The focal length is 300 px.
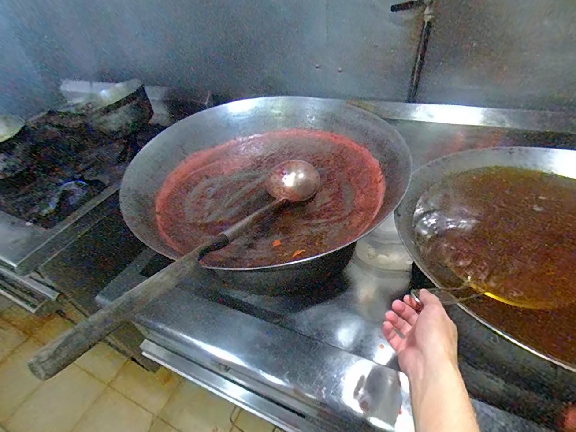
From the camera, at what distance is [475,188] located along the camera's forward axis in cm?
69.4

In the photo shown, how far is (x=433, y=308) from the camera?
0.308m

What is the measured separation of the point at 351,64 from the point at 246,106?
38.6 cm

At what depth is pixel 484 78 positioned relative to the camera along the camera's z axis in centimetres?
82.6

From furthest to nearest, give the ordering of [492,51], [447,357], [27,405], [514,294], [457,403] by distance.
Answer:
[27,405] > [492,51] > [514,294] > [447,357] > [457,403]

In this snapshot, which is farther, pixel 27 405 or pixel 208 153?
pixel 27 405

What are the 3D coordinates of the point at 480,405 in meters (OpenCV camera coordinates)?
(0.306, 0.302, 0.480)

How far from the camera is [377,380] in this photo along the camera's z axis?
1.684 ft

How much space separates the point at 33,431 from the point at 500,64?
79.24 inches

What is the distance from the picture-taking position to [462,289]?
524mm

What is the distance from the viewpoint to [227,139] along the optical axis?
97.2cm

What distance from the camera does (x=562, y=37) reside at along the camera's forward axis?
0.719m

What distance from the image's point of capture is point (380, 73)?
1001mm

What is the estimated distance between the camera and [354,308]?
2.259 feet

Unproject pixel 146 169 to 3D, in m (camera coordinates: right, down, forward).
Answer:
(-0.380, -0.126, 0.807)

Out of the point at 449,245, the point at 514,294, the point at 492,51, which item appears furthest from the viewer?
the point at 492,51

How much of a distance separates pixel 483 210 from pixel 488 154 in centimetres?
19.7

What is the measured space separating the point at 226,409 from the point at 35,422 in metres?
0.753

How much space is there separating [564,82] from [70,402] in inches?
77.62

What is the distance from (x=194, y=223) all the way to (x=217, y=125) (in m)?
0.351

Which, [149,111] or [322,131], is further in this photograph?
[322,131]

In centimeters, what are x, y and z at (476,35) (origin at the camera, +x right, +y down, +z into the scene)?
(48.8, -46.6, 77.9)

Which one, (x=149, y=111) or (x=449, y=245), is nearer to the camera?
(x=449, y=245)
